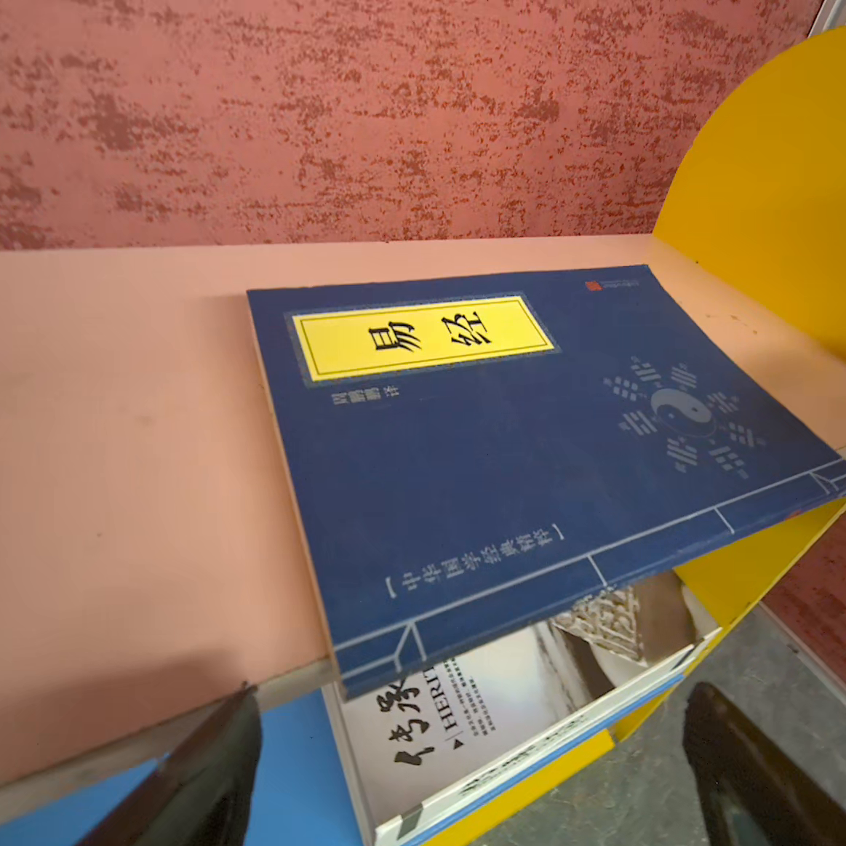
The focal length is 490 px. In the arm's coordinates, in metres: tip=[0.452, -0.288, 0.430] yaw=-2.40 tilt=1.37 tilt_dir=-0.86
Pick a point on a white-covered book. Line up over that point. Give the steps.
White-covered book: pixel (496, 716)
Going straight down, the gripper lands at: (465, 734)
Gap right in the picture: about 0.048 m
Gap up in the picture: about 0.088 m
Picture right, in the arm's axes = (cos(yaw), sin(yaw)) = (cos(-2.40), sin(-2.40)) = (-0.737, -0.675)
Picture up, in the arm's axes = (-sin(yaw), cos(yaw)) = (0.675, -0.737)
Move = gap right * picture right + gap up * picture up = 0.048 * (-0.737, -0.675) + 0.088 * (0.675, -0.737) = (0.024, -0.097) m
New position = tip + move = (0.452, -0.288) + (0.024, -0.097) = (0.476, -0.385) m
Length of the move = sqrt(0.024^2 + (-0.097)^2) = 0.100 m
Lined up before the move (within 0.02 m)? 0.100 >= 0.02, so no
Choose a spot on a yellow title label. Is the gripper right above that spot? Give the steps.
Yellow title label: pixel (432, 338)
Going straight down, the gripper lands at: (465, 734)
Gap right in the picture: about -0.017 m
Gap up in the picture: about 0.116 m
Picture right, in the arm's axes = (cos(yaw), sin(yaw)) = (cos(-2.40), sin(-2.40)) = (-0.737, -0.675)
Picture up, in the arm's axes = (-sin(yaw), cos(yaw)) = (0.675, -0.737)
Move = gap right * picture right + gap up * picture up = -0.017 * (-0.737, -0.675) + 0.116 * (0.675, -0.737) = (0.091, -0.074) m
New position = tip + move = (0.452, -0.288) + (0.091, -0.074) = (0.543, -0.362) m
Length of the move = sqrt(0.091^2 + (-0.074)^2) = 0.117 m
Lined up (within 0.02 m)? 0.117 >= 0.02, so no
